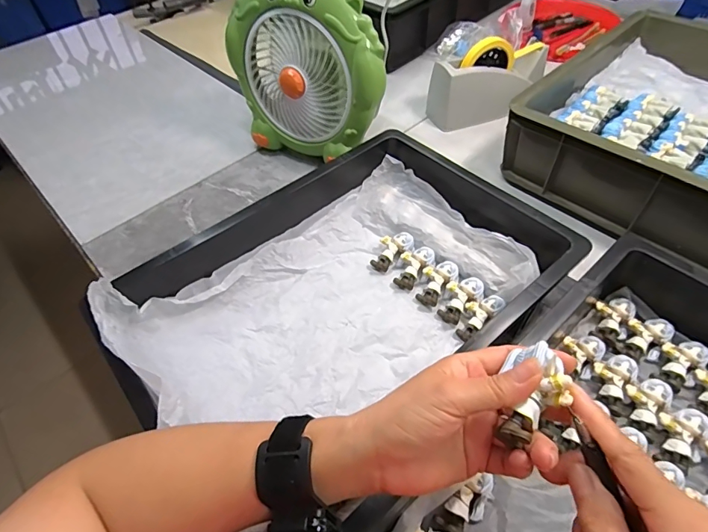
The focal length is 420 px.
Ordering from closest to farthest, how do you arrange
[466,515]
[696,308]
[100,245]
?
[466,515] → [696,308] → [100,245]

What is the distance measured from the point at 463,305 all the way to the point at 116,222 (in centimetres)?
50.1

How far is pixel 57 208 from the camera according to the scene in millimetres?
647

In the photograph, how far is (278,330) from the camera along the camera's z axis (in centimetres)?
47.3

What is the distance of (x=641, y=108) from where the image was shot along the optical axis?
0.585 m

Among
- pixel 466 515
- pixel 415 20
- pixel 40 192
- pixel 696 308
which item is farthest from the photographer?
pixel 415 20

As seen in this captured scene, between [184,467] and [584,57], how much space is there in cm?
68.7

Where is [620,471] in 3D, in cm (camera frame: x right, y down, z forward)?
(13.2, 10.1, 20.9)

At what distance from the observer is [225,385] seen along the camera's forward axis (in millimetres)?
431

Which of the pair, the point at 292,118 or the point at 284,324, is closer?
the point at 284,324

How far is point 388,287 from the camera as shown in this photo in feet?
1.649

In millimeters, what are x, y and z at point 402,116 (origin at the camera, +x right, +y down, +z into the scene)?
(82, -253, 721)

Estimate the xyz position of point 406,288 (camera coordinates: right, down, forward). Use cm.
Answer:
(6.2, 2.6, 49.9)

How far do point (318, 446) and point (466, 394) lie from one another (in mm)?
89

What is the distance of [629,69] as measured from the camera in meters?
0.676

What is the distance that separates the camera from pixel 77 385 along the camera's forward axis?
4.450 feet

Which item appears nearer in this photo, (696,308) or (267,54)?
(696,308)

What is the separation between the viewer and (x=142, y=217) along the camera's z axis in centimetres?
61.9

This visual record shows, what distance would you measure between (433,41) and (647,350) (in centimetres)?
68.7

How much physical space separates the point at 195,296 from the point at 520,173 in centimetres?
46.4

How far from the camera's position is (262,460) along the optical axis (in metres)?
0.248

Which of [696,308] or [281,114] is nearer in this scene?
[696,308]

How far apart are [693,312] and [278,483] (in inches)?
18.12
